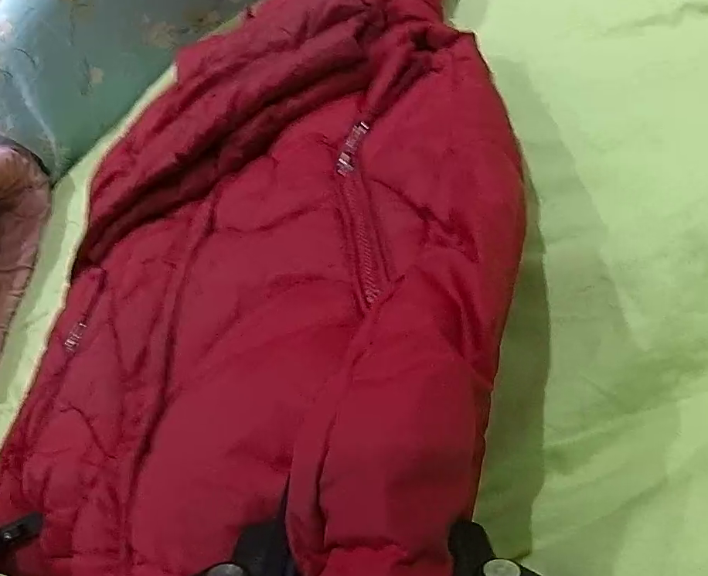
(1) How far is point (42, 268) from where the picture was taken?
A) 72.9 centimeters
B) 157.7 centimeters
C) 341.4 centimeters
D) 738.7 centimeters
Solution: A)
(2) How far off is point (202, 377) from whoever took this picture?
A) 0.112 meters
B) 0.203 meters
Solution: B)
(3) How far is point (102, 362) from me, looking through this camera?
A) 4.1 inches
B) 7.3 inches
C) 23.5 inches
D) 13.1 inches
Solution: D)
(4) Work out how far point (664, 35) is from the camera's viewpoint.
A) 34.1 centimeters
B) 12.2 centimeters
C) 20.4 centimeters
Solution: C)
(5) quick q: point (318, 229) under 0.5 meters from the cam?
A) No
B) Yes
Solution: B)
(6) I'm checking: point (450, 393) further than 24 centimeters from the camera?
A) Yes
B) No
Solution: B)
